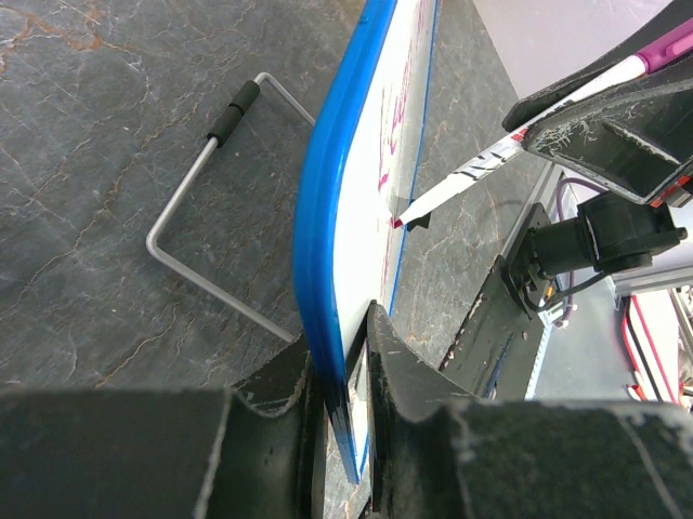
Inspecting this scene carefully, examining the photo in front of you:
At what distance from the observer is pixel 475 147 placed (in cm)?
51.6

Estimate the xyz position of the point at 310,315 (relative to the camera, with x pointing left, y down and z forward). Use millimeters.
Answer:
(7, 9, 69)

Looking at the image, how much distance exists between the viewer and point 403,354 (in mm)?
101

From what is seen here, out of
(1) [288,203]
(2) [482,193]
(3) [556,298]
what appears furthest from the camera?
(3) [556,298]

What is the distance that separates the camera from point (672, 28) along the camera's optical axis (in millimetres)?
185

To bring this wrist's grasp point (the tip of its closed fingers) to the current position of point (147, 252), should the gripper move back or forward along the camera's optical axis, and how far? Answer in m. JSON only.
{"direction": "forward", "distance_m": 0.053}

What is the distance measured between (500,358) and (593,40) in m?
0.52

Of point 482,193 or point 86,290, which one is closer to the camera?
point 86,290

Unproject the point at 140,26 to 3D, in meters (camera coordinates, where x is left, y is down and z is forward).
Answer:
(0.117, -0.129, 0.230)

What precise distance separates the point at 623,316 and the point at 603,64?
72.6 centimetres

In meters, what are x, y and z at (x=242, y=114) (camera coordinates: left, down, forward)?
(0.069, -0.091, 0.263)

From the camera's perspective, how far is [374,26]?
0.08 m

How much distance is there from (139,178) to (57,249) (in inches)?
2.02

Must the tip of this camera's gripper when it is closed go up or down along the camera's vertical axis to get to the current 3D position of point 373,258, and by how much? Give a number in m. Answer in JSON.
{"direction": "up", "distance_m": 0.020}

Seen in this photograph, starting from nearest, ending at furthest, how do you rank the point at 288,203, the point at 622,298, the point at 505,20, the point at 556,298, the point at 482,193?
the point at 288,203 → the point at 482,193 → the point at 556,298 → the point at 505,20 → the point at 622,298

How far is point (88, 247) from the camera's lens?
0.18 metres

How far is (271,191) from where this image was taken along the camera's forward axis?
10.49 inches

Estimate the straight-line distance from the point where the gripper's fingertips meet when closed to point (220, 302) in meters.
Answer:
0.10

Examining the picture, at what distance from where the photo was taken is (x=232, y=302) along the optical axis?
0.23 m

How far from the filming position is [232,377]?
0.22 m

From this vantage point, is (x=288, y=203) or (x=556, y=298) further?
(x=556, y=298)

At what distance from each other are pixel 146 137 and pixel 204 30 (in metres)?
0.09

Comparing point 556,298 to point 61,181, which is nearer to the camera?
point 61,181

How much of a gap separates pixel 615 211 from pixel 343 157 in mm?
473

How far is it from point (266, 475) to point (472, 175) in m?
0.17

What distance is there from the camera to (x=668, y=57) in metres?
0.18

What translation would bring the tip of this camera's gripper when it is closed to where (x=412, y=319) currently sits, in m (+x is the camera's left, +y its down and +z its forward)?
(-0.049, 0.028, 0.189)
